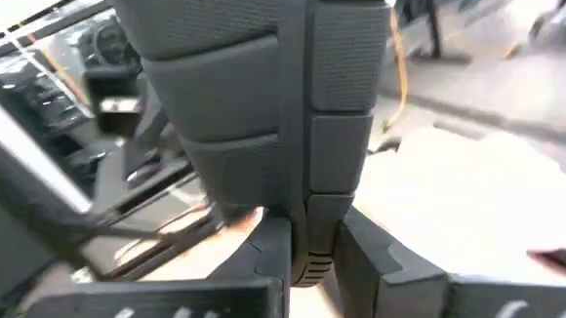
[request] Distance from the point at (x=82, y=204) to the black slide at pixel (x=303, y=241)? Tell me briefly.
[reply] approx 422.1 centimetres
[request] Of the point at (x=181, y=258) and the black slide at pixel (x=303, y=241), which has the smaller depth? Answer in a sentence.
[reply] It's the black slide at pixel (x=303, y=241).
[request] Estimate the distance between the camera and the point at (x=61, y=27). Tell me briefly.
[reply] Somewhere near 324.9 centimetres.
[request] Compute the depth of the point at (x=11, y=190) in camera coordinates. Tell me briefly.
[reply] Roughly 61.7 centimetres from the viewpoint.
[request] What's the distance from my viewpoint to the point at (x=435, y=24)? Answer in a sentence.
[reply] The point at (x=435, y=24) sits about 318.8 centimetres away.
